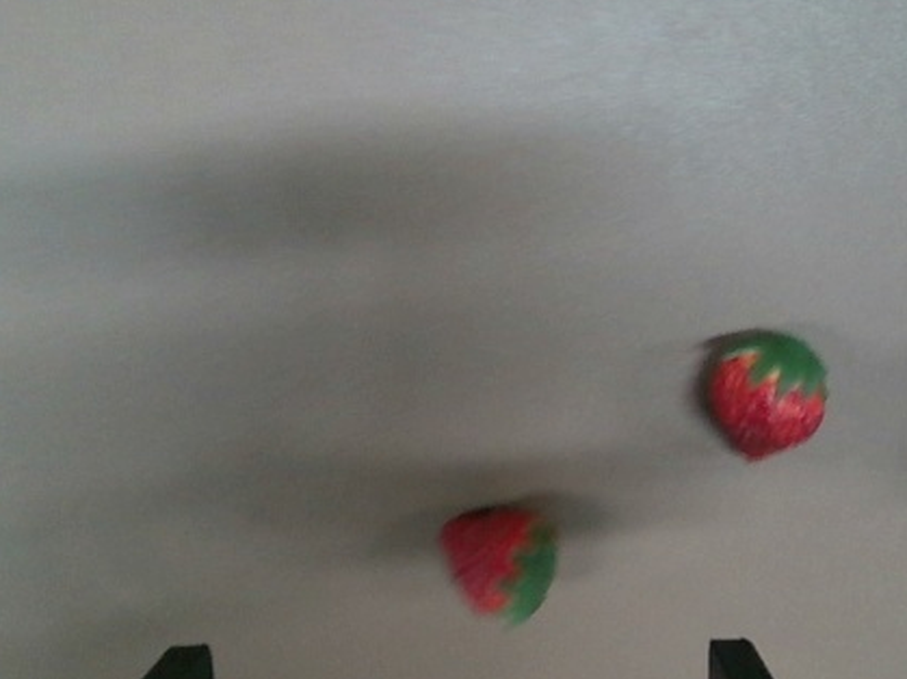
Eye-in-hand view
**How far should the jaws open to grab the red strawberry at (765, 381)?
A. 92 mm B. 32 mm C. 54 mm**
B.

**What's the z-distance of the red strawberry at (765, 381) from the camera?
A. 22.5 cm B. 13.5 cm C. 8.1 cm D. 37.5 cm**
A.

